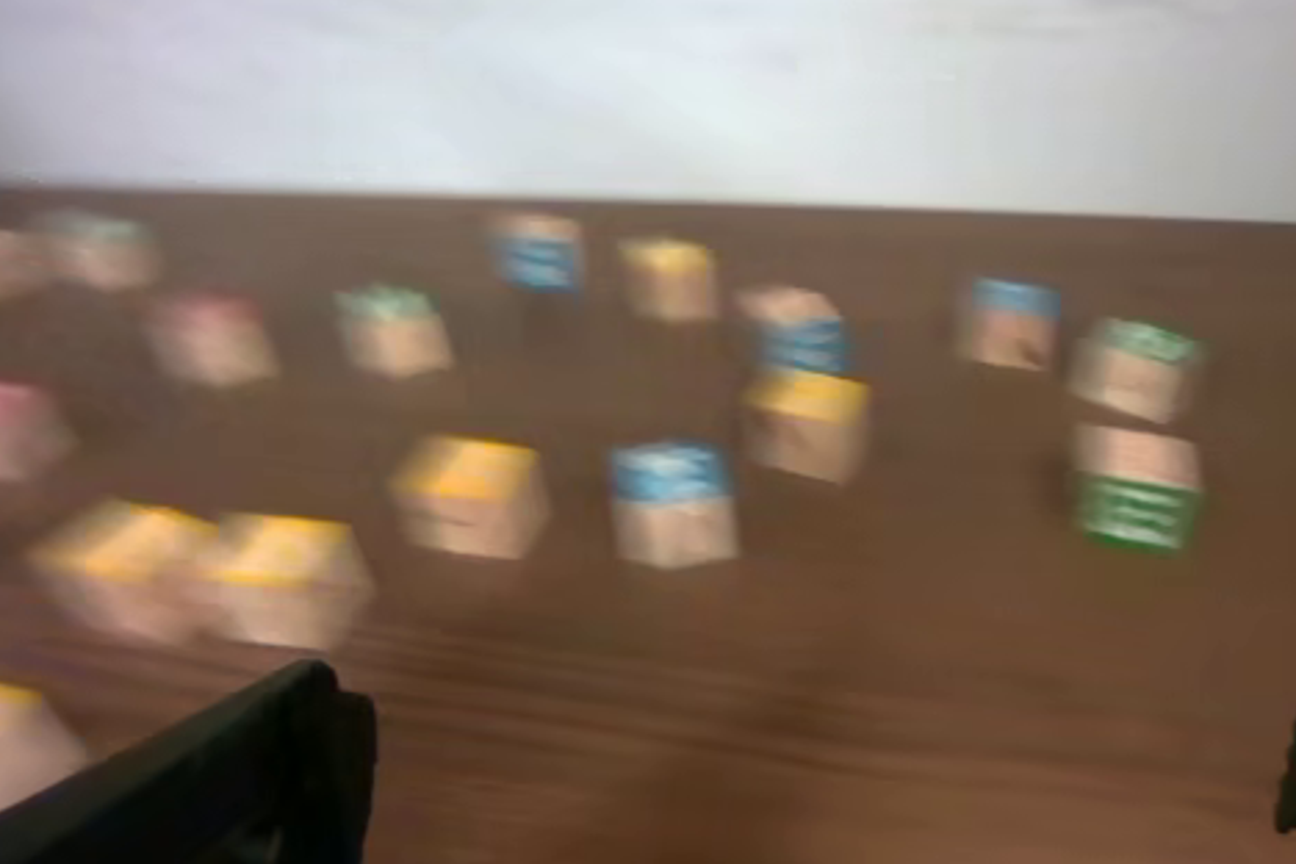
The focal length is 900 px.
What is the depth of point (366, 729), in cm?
9.4
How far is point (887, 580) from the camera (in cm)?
32.2
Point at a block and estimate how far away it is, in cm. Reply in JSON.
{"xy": [472, 499], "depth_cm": 32.1}
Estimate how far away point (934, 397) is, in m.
0.417
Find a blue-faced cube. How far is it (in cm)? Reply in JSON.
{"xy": [533, 236], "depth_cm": 50.6}
